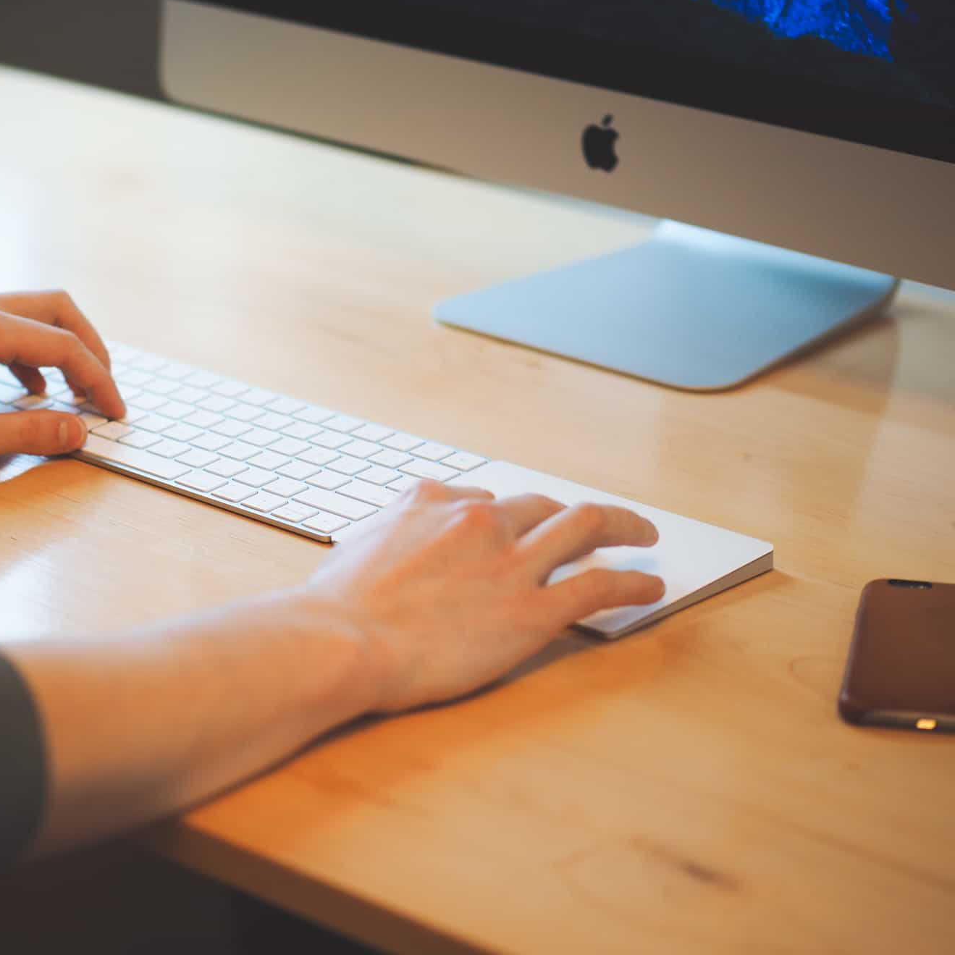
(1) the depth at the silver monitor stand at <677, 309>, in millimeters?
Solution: I'd estimate 1169 mm.
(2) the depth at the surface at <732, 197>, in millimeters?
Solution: I'd estimate 1068 mm.
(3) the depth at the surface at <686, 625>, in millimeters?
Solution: I'd estimate 892 mm.
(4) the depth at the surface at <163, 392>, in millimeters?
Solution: I'd estimate 1049 mm.
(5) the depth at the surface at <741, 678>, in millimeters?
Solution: I'd estimate 860 mm.
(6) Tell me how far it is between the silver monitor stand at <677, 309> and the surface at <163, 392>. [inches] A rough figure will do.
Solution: It's about 12 in.
